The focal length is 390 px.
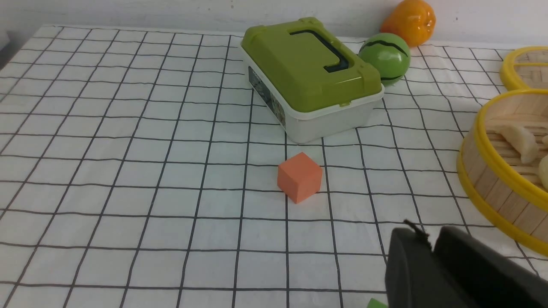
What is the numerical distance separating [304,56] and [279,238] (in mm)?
225

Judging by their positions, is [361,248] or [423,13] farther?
[423,13]

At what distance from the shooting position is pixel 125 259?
0.370m

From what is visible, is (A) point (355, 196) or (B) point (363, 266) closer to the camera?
(B) point (363, 266)

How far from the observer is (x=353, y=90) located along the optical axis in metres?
0.464

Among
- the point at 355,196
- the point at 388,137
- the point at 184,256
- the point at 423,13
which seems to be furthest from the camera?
the point at 423,13

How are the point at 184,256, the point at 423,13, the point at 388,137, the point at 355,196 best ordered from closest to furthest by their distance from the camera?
the point at 184,256 < the point at 355,196 < the point at 388,137 < the point at 423,13

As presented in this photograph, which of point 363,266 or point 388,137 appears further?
point 388,137

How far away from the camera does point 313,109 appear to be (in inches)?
17.84

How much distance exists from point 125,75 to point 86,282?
1.145 feet

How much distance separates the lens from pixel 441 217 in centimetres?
42.7

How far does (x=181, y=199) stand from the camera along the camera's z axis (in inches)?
16.76

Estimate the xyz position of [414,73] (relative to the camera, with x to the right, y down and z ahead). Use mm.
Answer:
(227, -141, 644)

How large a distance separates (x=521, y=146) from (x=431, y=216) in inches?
6.10

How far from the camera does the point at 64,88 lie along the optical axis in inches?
22.14

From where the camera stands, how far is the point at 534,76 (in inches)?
23.78

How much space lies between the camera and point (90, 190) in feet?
1.409

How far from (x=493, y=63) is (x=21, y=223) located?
0.739 metres

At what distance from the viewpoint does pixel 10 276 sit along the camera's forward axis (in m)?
0.351

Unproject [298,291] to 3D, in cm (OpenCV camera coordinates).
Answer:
(1.9, 12.2, 35.6)

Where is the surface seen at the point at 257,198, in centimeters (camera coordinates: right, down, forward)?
(-2.2, 4.4, 43.2)

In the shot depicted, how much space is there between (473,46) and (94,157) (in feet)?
2.206

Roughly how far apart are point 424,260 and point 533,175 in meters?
0.442
